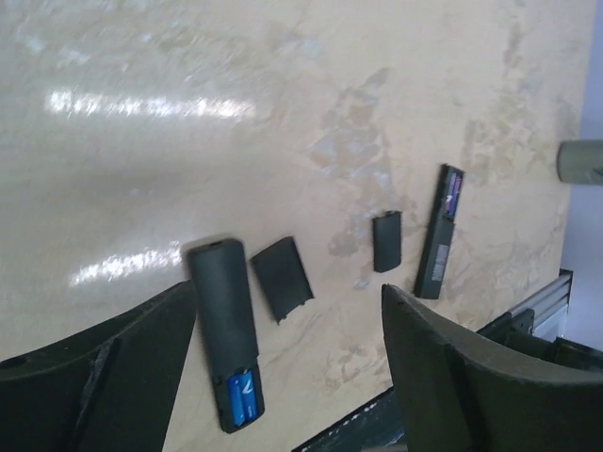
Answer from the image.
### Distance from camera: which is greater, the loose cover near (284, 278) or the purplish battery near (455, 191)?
The purplish battery.

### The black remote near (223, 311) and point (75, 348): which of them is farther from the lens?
The black remote near (223, 311).

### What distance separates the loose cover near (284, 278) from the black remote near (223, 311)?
0.06 metres.

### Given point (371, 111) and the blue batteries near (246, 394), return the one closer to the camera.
The blue batteries near (246, 394).

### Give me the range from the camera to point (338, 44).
0.29 metres.

